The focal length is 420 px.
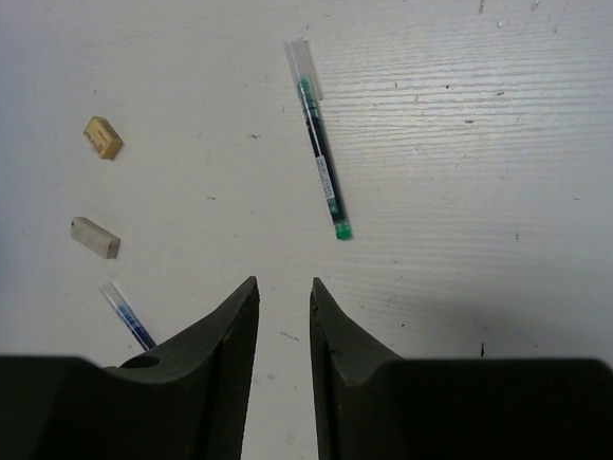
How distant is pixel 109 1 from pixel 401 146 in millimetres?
292

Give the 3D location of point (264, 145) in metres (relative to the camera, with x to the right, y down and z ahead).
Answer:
(-0.031, -0.063, 0.310)

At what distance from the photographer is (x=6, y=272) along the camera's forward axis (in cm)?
47.0

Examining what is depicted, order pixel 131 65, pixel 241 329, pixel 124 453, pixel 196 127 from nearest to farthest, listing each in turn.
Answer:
pixel 124 453, pixel 241 329, pixel 196 127, pixel 131 65

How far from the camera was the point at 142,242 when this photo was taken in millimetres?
373

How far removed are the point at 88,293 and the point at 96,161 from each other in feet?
0.44

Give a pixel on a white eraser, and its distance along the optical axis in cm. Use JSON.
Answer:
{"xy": [95, 236], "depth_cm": 38.5}

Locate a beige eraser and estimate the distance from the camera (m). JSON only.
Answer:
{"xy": [103, 136], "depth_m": 0.365}

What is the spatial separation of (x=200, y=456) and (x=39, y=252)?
18.15 inches

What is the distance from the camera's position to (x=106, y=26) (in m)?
0.37

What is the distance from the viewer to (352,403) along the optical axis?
4.8 centimetres

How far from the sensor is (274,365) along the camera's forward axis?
32.6 centimetres

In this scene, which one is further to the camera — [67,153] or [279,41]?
[67,153]

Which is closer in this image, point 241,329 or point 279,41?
point 241,329

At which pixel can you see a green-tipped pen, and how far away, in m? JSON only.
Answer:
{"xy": [318, 154], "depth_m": 0.284}

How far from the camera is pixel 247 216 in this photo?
1.058 ft

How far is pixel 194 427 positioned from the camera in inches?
2.52

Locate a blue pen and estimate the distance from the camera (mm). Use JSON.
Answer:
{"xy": [128, 315], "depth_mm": 388}

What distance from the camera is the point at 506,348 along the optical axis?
0.25m

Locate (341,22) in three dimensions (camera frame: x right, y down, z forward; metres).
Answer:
(0.023, -0.137, 0.277)

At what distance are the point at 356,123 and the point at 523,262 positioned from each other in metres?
0.14
